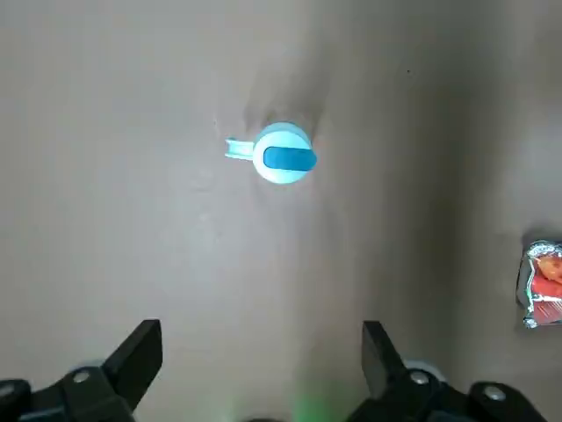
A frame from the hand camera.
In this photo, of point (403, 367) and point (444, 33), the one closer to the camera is point (403, 367).
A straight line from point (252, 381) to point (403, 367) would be 61.7 cm long.
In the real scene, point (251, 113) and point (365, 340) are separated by 43.7 cm, point to point.
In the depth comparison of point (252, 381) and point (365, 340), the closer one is point (365, 340).
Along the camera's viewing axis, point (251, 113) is 51.4 cm out.
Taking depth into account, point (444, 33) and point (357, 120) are 16.9 cm apart.
